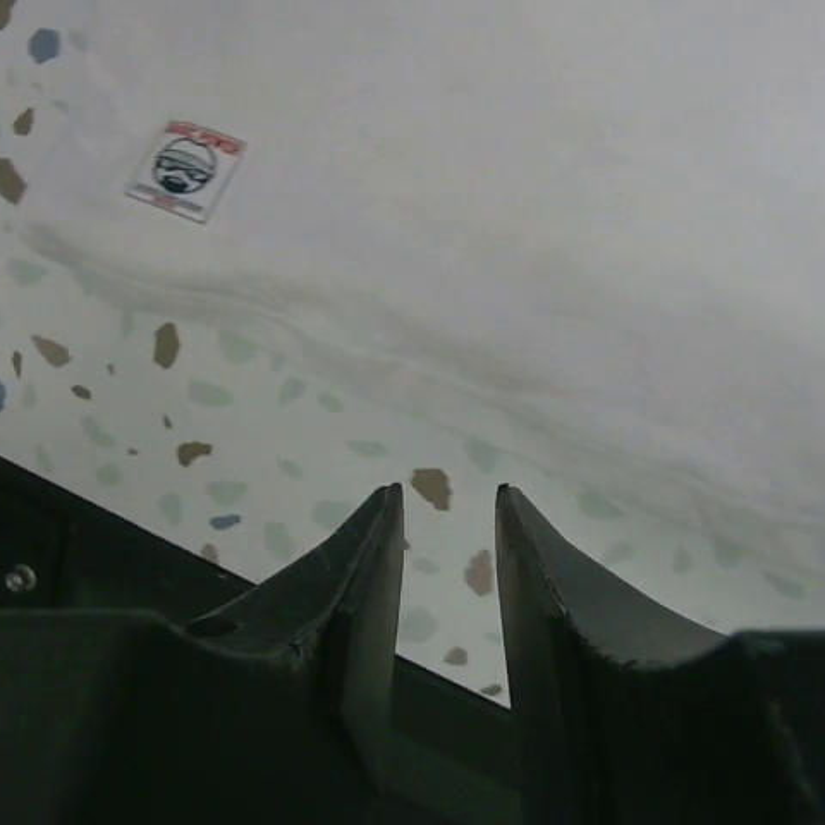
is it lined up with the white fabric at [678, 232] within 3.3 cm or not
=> No
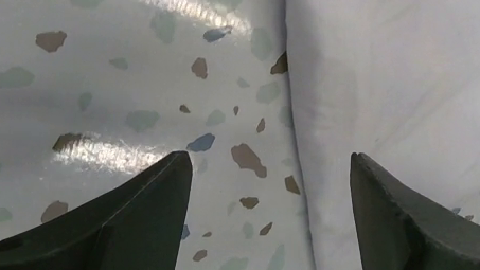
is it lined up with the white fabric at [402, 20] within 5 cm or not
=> No
